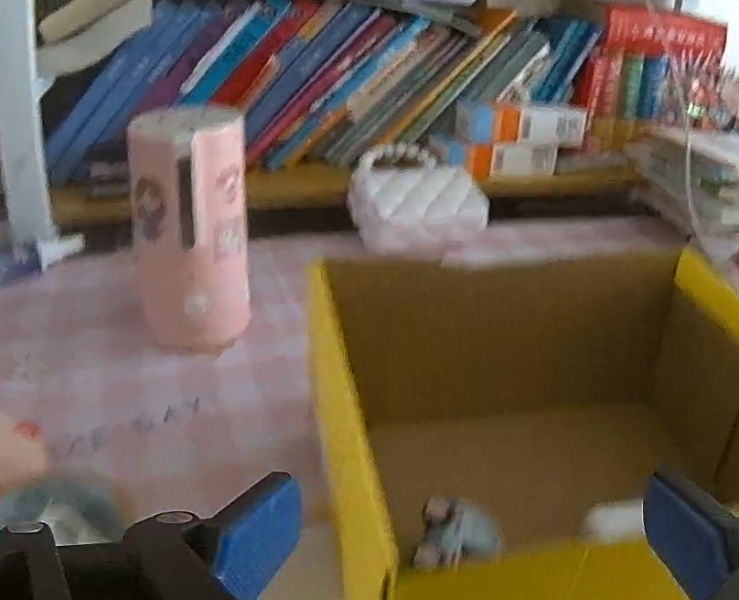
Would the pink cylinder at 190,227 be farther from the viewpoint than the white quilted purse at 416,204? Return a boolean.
False

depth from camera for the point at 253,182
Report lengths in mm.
725 mm

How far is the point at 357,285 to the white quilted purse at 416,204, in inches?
11.4 in

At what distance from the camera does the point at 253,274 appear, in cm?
61.4 cm

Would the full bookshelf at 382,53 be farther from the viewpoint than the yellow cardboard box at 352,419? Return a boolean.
True

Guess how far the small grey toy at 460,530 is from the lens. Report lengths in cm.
32.8 cm

